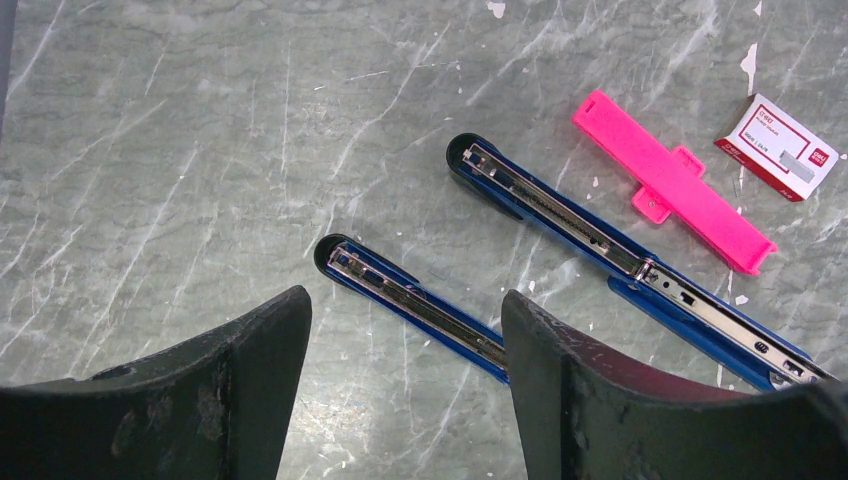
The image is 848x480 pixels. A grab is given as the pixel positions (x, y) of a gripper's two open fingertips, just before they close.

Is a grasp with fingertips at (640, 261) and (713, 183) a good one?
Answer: No

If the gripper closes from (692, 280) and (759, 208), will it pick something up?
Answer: No

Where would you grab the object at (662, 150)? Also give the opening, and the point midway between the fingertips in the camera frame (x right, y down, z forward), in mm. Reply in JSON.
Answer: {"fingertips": [[629, 227], [700, 147]], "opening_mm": 73, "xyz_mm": [162, -37, 287]}

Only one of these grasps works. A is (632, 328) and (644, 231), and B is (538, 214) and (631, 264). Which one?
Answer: A

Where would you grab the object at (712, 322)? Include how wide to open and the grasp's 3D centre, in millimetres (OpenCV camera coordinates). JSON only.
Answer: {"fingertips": [[599, 290], [636, 232]], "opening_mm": 46, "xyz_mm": [129, 12, 284]}

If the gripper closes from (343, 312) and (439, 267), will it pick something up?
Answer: Yes

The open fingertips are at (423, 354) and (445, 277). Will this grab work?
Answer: Yes

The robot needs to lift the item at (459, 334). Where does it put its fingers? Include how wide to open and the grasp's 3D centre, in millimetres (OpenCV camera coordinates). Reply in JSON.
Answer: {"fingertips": [[399, 343], [440, 269]], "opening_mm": 56, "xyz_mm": [-2, 42, 287]}

